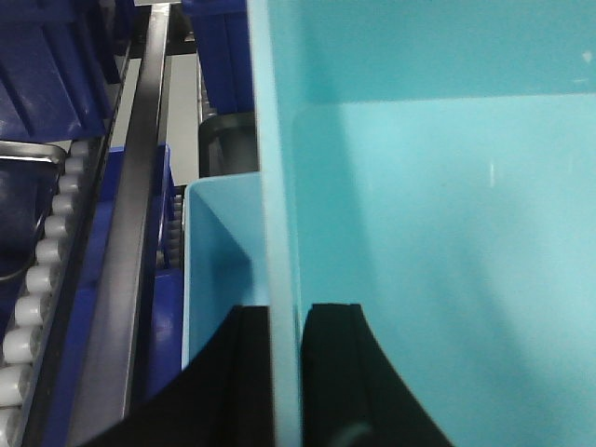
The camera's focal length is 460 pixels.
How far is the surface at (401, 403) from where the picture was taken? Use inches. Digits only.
2.9
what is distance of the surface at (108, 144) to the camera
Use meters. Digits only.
0.641
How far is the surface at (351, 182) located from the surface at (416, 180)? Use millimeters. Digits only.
29
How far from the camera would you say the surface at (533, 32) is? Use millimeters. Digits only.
213
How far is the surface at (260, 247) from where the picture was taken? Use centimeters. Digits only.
45.9
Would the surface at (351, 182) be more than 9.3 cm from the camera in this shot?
yes
